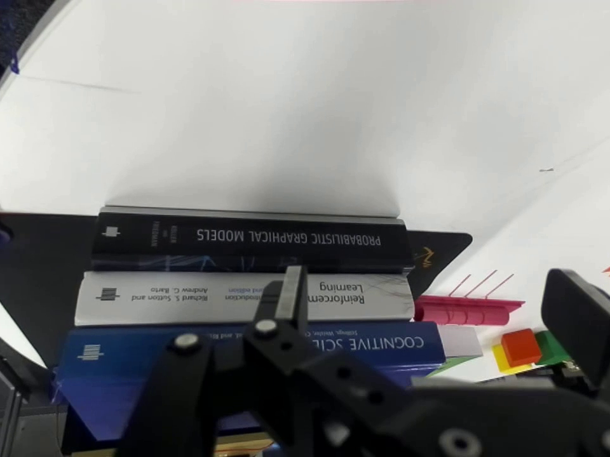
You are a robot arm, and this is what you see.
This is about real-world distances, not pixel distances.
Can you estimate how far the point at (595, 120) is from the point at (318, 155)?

8.0 inches

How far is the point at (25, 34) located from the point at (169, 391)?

45.8 inches

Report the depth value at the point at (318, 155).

11.9 inches

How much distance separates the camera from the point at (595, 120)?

11.8 inches

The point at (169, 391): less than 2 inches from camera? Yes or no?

no

